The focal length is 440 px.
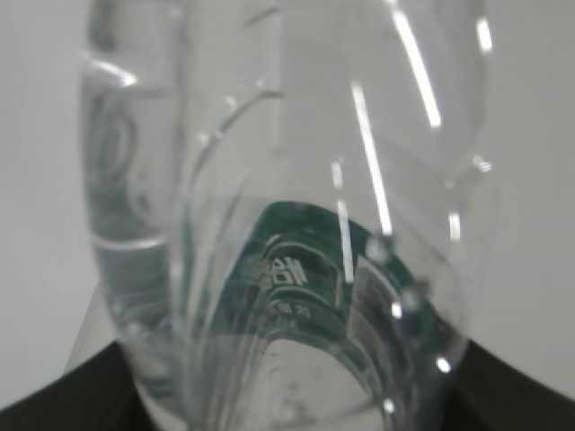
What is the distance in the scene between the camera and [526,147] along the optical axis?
360 millimetres

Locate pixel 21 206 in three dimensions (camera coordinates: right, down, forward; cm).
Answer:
(-23.0, 0.6, 38.1)

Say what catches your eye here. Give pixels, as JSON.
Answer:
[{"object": "dark green label", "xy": [306, 259]}]

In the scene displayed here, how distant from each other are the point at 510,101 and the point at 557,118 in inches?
1.50

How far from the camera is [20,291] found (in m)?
0.389

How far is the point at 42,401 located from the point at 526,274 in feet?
1.219

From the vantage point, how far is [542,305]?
0.357 metres

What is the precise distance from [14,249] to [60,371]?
0.527 feet

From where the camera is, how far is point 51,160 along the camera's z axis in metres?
0.417

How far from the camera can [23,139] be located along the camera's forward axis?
1.237 ft

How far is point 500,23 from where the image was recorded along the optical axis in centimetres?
36.1

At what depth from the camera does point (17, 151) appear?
0.370 metres

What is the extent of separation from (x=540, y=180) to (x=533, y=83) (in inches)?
3.09

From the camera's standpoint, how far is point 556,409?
0.203 ft

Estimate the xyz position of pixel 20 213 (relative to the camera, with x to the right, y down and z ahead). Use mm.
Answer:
(-230, 11, 380)
